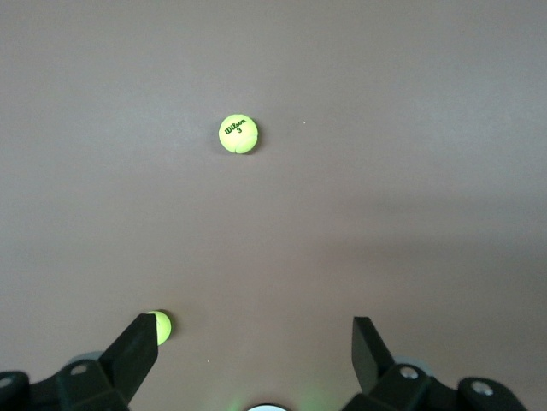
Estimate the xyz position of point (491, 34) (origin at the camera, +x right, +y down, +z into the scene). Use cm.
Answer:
(38.5, -31.1, 58.6)

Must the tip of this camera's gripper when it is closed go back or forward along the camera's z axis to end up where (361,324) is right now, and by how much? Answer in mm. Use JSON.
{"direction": "back", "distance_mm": 21}

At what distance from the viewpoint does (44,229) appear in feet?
2.193

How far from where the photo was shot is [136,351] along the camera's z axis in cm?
13.0

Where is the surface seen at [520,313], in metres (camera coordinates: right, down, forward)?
(0.494, 0.211, 0.663)

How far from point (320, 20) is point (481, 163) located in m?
0.400

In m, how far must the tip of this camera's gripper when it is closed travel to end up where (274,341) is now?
0.565

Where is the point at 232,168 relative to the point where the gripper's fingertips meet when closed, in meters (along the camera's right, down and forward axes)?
(-0.073, -0.141, 0.473)

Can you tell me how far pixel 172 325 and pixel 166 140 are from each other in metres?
0.379

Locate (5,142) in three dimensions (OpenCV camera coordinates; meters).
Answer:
(-0.531, -0.130, 0.644)

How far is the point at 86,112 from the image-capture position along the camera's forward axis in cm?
63.0

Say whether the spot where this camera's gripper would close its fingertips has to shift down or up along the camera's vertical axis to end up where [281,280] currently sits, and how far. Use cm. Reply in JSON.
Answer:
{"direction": "down", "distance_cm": 8.1}

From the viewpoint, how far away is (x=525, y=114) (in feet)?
1.988

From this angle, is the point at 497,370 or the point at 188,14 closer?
the point at 188,14

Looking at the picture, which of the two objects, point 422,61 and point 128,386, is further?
point 422,61

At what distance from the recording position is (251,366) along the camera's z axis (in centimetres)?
69.9

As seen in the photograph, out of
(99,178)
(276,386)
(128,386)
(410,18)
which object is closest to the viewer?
(128,386)

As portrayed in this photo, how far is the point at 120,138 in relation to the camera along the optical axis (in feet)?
2.086

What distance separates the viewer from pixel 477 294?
0.659 metres

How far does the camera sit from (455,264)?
0.651 metres

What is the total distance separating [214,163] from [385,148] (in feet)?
1.063

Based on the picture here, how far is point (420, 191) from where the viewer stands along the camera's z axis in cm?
63.2

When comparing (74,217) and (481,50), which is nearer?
(481,50)

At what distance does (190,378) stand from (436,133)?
2.320ft

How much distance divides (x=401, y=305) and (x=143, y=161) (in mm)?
587

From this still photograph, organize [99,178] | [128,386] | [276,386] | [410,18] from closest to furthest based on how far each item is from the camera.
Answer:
[128,386], [410,18], [99,178], [276,386]

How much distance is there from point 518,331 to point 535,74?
49.9 centimetres
